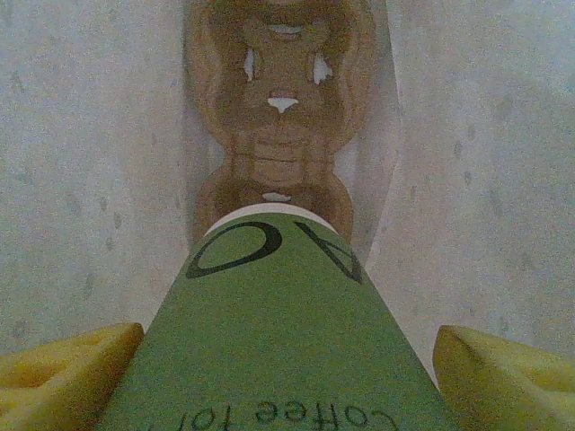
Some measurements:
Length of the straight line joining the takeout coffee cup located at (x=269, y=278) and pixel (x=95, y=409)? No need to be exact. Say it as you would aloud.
four centimetres

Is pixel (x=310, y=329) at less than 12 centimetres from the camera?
yes

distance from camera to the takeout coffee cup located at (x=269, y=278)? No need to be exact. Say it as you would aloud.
eight centimetres

